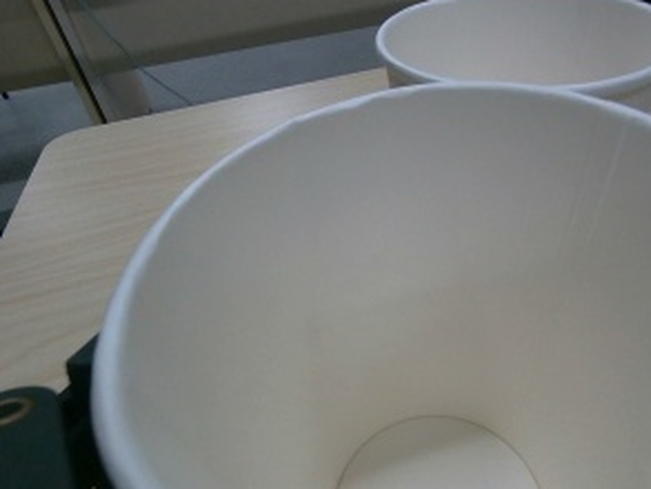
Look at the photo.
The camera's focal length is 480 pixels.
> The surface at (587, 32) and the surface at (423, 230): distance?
around 10.3 centimeters
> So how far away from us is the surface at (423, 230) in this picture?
around 11.2 centimeters
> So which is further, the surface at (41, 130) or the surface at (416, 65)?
the surface at (41, 130)
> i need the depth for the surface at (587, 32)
around 15.4 centimeters
